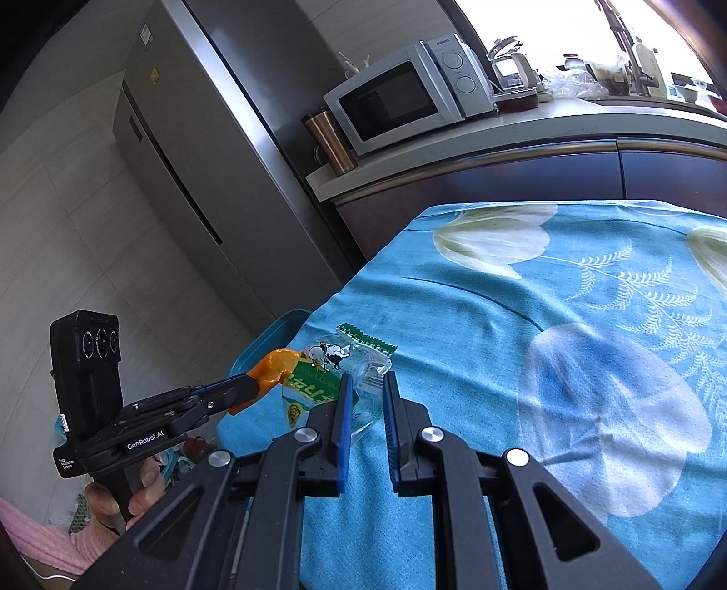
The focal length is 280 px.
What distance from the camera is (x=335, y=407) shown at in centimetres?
9.5

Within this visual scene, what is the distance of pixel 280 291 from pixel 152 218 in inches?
34.32

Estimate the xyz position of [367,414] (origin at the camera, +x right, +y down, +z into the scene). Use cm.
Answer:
(0.1, 4.8, 12.9)

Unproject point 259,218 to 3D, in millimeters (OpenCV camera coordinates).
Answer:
(-320, -288, 765)

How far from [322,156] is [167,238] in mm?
993

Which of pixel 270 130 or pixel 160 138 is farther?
pixel 160 138

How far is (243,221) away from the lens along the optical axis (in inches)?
31.77

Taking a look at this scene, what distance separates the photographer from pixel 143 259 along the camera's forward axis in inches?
41.25

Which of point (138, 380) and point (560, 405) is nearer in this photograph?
point (560, 405)

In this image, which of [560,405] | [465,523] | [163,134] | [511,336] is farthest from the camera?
[163,134]

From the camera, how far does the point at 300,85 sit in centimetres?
66.2

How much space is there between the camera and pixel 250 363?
49.0 centimetres

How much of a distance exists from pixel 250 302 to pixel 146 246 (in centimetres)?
65.4

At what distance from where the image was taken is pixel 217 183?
0.723 metres

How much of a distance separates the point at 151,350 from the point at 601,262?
5.196 feet

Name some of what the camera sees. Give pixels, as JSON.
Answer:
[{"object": "wrapper", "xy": [359, 386]}]

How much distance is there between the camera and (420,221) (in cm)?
39.4

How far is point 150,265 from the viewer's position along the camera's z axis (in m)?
1.081
